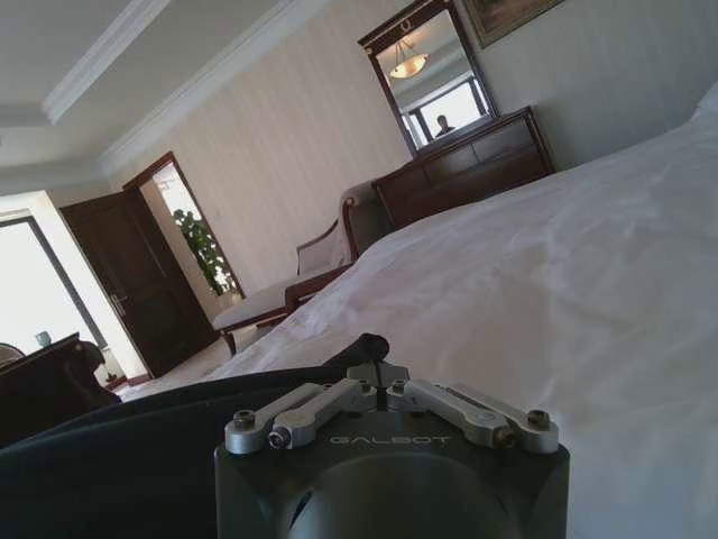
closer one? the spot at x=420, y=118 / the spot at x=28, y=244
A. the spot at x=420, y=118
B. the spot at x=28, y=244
A
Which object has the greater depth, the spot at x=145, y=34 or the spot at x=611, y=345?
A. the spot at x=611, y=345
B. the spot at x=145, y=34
B
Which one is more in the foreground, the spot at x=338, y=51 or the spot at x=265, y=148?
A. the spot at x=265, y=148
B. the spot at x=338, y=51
B
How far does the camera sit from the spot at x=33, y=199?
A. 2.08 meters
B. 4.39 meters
B
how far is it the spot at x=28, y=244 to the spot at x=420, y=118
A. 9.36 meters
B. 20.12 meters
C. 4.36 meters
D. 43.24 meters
C
